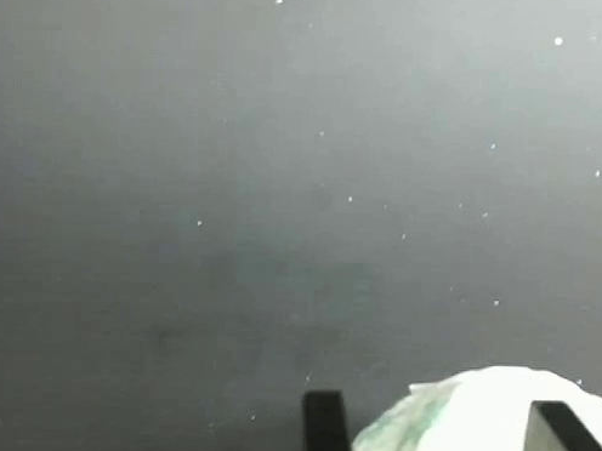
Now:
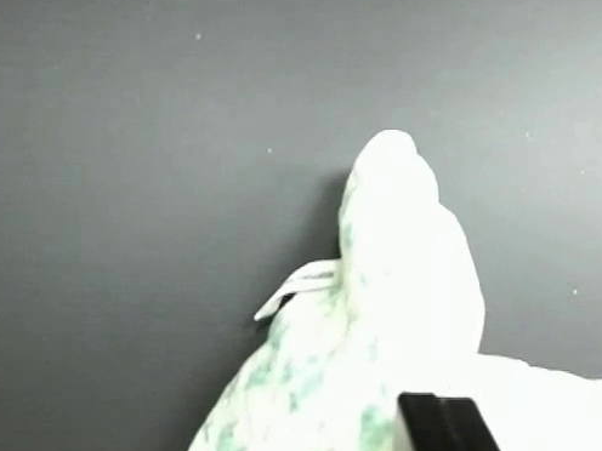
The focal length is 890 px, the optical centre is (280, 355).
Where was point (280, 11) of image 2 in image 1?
out of view
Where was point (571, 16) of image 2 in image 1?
out of view
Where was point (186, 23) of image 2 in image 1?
out of view
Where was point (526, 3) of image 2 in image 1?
out of view
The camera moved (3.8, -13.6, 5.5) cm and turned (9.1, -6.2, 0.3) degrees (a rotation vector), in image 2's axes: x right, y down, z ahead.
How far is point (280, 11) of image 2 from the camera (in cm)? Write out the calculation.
Match in image 1: out of view, so can't triangulate
Depth by eye ≈ 31.9 cm
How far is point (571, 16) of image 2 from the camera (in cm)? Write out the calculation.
Match in image 1: out of view, so can't triangulate
Depth by eye ≈ 32.2 cm
